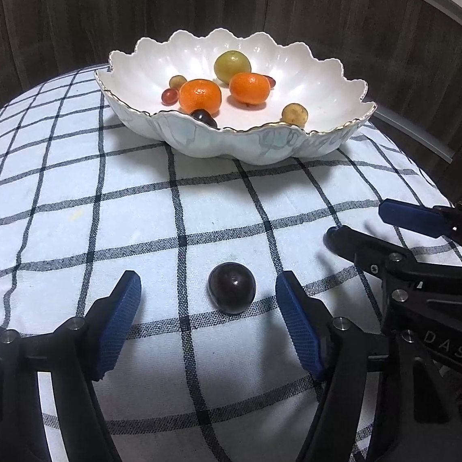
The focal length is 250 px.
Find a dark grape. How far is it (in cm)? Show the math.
Location: (231, 288)
Edges: (207, 288), (256, 288)
Apparent size = 256 − 207 = 49 px
Physical size ≈ 2.6 cm
Depth = focal length × physical size / apparent size = 250 × 2.6 / 49 = 13.3 cm
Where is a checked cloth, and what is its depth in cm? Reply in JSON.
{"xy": [68, 218], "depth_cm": 16.8}
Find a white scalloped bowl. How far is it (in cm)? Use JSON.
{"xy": [263, 145], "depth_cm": 15.2}
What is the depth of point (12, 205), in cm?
17.1
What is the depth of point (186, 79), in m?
0.31
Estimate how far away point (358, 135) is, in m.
0.25
